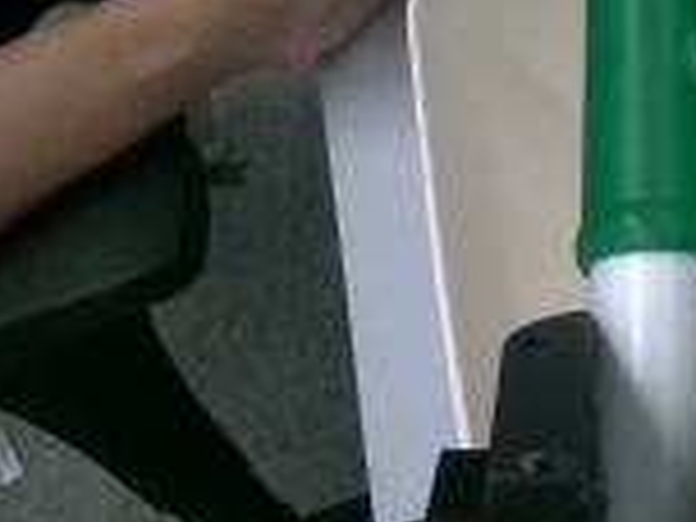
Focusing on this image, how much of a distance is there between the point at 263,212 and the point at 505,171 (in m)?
1.169

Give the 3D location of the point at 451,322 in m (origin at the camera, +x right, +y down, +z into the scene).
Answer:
(0.018, 0.011, 0.172)

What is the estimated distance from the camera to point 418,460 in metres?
0.325

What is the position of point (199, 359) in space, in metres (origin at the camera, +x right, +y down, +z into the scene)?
(-0.181, 0.127, 1.322)

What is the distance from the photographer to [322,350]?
1.235 m

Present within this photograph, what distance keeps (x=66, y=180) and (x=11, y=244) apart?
0.032 m

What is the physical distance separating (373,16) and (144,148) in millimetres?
107

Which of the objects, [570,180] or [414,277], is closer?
[570,180]

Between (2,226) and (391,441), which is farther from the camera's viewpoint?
(2,226)

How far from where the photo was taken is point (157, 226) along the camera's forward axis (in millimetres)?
397

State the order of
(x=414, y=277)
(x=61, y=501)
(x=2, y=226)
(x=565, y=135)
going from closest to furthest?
(x=565, y=135) → (x=414, y=277) → (x=2, y=226) → (x=61, y=501)

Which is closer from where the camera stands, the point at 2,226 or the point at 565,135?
the point at 565,135

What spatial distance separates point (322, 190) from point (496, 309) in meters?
1.171

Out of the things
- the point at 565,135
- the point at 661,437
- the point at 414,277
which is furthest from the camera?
the point at 414,277

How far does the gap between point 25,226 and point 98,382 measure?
97 mm

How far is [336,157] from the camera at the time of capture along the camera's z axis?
407mm

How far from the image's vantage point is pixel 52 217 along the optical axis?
413mm

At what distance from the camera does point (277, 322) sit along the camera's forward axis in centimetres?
129.0

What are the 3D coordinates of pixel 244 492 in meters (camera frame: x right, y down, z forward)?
(-0.057, 0.135, 0.592)

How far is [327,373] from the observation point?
121.8 centimetres

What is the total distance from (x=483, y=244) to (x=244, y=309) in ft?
3.728

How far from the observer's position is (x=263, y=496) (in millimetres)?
613

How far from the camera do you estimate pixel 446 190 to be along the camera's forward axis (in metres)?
0.194
